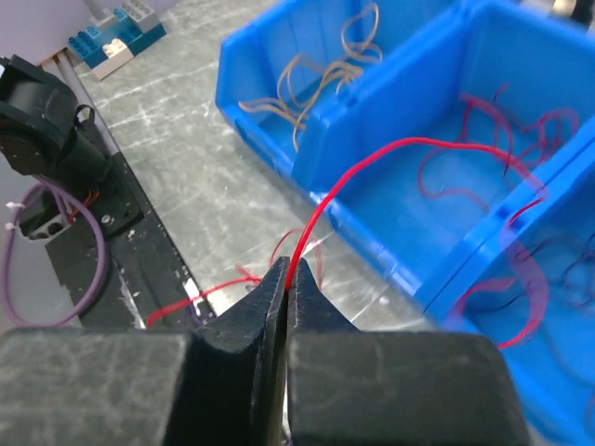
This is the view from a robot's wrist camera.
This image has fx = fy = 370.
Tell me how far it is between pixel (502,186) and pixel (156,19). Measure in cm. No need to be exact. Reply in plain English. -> In the real scene, pixel (502,186) and pixel (156,19) are separated by 54 cm, point to point.
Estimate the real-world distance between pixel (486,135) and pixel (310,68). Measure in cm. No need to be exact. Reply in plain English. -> As the crow flies, pixel (486,135) to pixel (310,68) is 22 cm.
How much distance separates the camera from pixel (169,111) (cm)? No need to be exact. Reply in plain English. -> The range from the camera to pixel (169,111) is 49 cm.
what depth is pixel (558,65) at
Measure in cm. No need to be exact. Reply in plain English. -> The camera is separated from pixel (558,65) by 31 cm.
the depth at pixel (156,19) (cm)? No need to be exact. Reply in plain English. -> Judging by eye, pixel (156,19) is 55 cm from the camera.
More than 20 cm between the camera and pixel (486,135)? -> Yes
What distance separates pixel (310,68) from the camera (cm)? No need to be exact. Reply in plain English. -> Measured from the camera, pixel (310,68) is 44 cm away.
